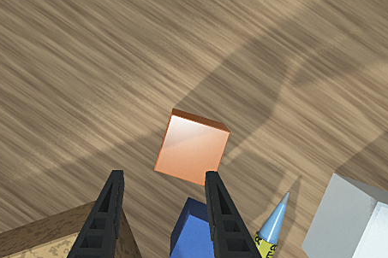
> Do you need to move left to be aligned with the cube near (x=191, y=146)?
No
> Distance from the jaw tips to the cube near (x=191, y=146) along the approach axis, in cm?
1.4
